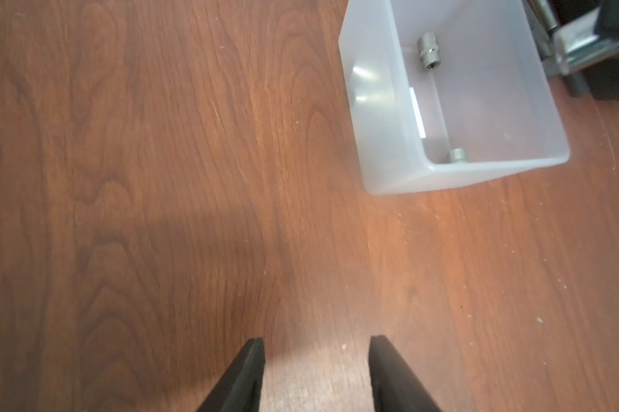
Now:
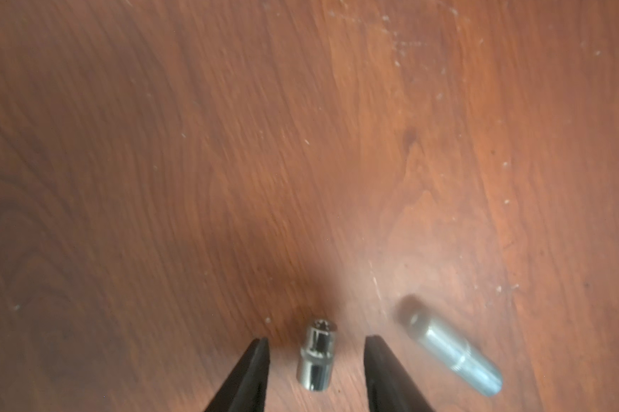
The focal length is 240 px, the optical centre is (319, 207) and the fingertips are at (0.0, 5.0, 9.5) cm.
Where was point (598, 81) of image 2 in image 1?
[515, 268]
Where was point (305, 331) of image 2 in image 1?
out of view
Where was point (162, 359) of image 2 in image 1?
out of view
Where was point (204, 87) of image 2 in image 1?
[285, 241]
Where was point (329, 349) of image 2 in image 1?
out of view
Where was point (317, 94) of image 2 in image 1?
[357, 255]
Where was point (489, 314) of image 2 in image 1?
out of view
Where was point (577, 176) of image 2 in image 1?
[511, 329]
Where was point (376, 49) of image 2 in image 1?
[393, 232]
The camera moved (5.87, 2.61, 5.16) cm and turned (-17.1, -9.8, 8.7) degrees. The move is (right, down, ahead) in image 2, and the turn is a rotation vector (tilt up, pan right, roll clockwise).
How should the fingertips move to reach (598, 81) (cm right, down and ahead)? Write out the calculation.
In image 1: (515, 268)
Lens distortion: small, but non-square pixels can throw off triangulation
Depth: about 13.0 cm
Right of the camera: about 15.2 cm
Down from the camera: about -6.5 cm
From the fingertips = (right, down, depth) - fingertips = (15.2, -6.5, 13.0) - (0.0, 5.0, 9.5) = (15.2, -11.5, 3.5) cm
Between the fingers? no
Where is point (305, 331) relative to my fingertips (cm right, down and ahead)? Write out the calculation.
In image 1: out of view, so can't triangulate
Depth: about 12.3 cm
Right of the camera: about -0.7 cm
Down from the camera: about 6.0 cm
From the fingertips = (right, down, depth) - fingertips = (-0.7, 6.0, 12.3) - (0.0, 5.0, 9.5) = (-0.7, 1.0, 2.8) cm
Between the fingers? no
